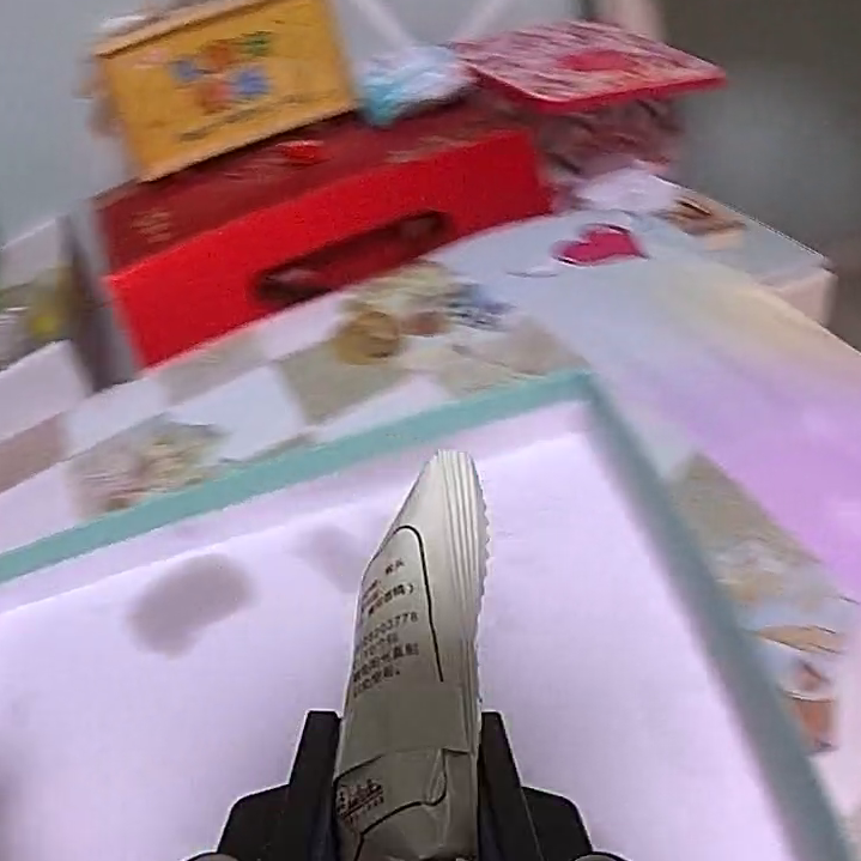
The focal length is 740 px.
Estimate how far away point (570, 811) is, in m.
0.09
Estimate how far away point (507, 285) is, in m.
0.39
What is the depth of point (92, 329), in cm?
52.2
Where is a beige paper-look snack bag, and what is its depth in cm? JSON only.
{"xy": [412, 690], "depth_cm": 9.9}
